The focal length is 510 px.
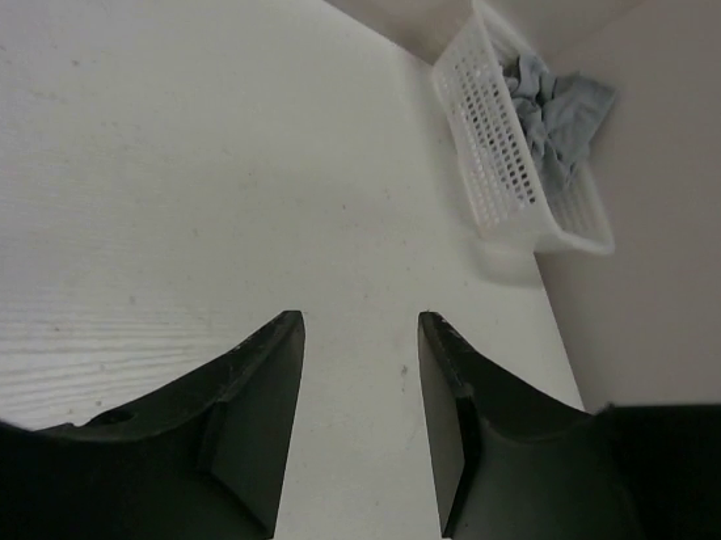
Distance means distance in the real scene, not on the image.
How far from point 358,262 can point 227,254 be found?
0.447ft

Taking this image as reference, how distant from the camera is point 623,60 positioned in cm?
75.3

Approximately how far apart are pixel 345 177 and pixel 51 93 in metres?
0.25

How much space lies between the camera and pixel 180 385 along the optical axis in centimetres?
9.2

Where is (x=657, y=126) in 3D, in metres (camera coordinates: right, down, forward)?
(0.428, -0.207, 0.717)

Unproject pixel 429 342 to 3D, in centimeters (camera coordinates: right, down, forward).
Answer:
(1.6, 1.6, 11.5)

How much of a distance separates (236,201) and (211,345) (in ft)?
0.38

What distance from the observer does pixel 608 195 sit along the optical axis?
761 millimetres

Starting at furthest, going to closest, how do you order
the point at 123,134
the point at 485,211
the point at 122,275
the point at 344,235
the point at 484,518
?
the point at 485,211 > the point at 344,235 > the point at 123,134 > the point at 122,275 > the point at 484,518

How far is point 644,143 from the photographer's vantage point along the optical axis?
0.73m

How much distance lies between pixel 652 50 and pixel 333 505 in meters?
0.75

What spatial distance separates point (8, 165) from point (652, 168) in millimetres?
760

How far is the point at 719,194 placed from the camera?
66.0 centimetres

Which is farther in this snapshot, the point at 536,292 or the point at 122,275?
the point at 536,292

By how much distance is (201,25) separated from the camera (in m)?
0.42

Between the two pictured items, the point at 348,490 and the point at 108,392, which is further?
the point at 348,490

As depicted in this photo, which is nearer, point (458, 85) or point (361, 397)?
point (361, 397)

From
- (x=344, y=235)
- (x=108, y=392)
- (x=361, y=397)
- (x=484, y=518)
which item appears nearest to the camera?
(x=484, y=518)

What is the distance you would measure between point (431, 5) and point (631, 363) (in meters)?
0.57

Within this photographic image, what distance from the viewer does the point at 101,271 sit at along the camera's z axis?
0.29 metres

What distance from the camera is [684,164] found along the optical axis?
0.69 meters

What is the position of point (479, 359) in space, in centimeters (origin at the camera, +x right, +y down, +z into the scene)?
(2.4, 1.8, 10.1)

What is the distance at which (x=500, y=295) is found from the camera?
644mm
